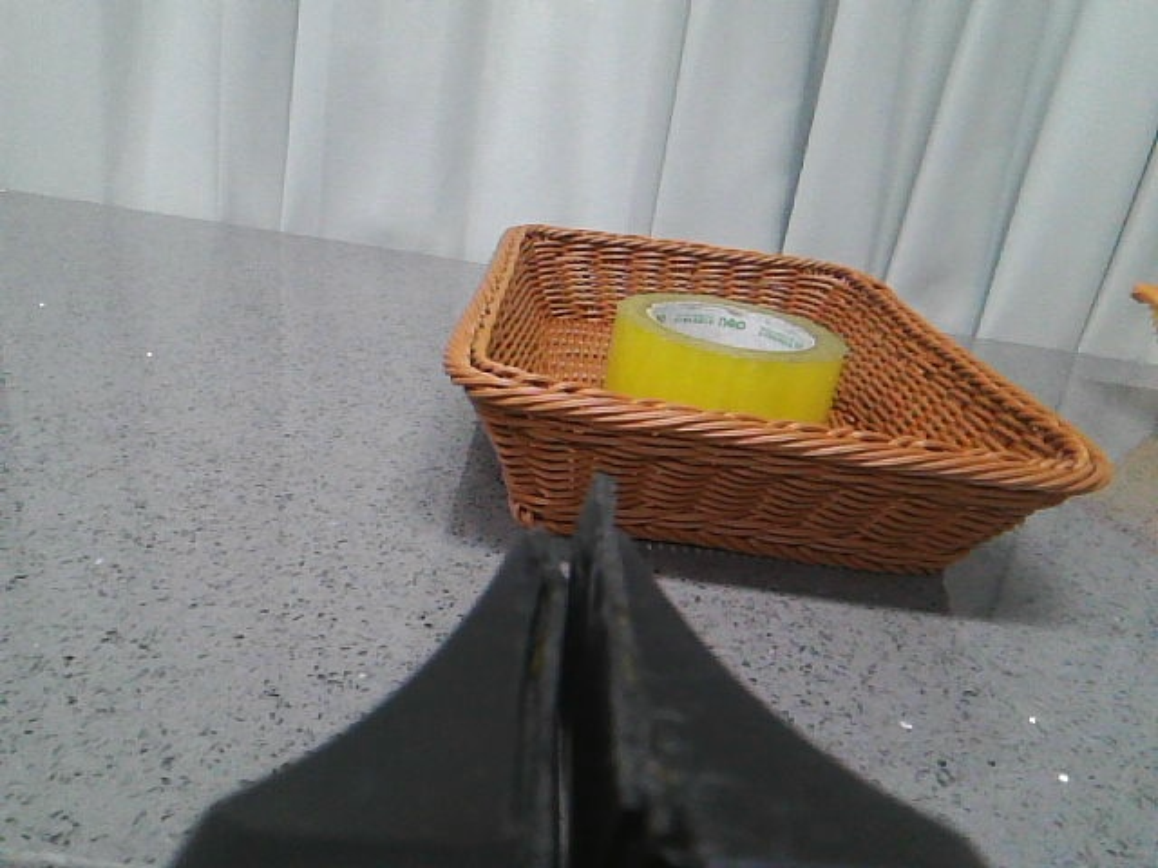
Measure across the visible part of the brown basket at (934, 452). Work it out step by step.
Physical span: about 23.9 cm
Edge pixels: (446, 366), (1089, 442)
Span in pixels = sqrt((1089 - 446)^2 + (442 - 366)^2) = 647 px
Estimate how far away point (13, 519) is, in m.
0.30
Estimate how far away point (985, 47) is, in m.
0.72
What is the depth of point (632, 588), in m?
0.09
